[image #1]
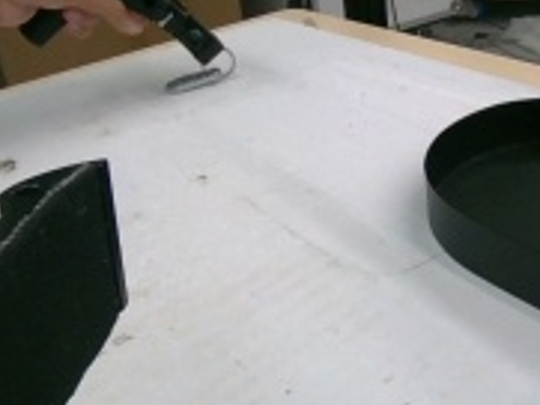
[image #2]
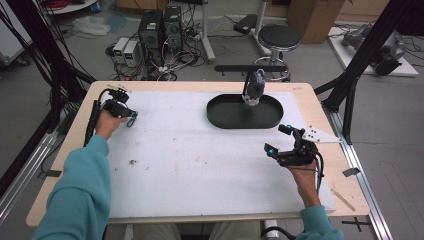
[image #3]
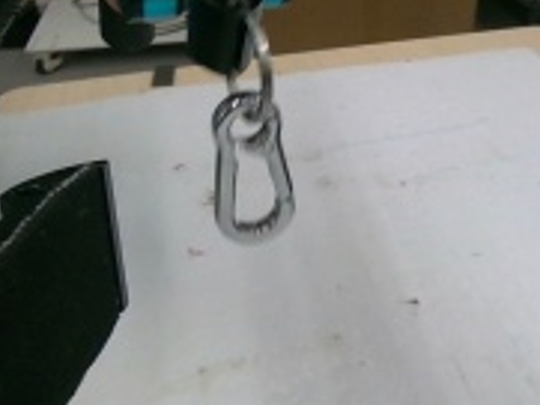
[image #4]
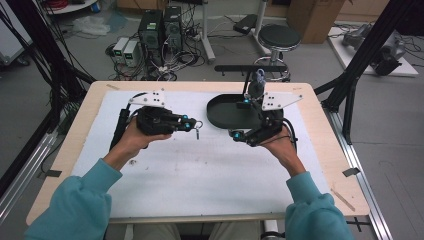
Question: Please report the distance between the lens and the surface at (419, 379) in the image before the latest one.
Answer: Looks like 12.6 inches.

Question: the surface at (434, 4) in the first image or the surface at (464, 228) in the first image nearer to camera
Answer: The closer one is the surface at (464, 228) in the first image.

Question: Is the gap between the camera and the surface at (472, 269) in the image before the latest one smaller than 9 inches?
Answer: Nope

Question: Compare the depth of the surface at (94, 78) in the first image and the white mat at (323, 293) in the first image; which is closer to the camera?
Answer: The white mat at (323, 293) in the first image is the nearer one.

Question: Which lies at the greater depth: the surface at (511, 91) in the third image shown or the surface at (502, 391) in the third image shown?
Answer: It would be the surface at (511, 91) in the third image shown.

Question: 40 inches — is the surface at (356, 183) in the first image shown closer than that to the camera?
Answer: Yep

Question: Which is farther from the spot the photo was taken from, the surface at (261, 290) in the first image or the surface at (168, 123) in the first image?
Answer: The surface at (168, 123) in the first image, it's more distant.

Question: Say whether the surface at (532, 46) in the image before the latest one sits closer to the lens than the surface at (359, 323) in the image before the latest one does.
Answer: Nope

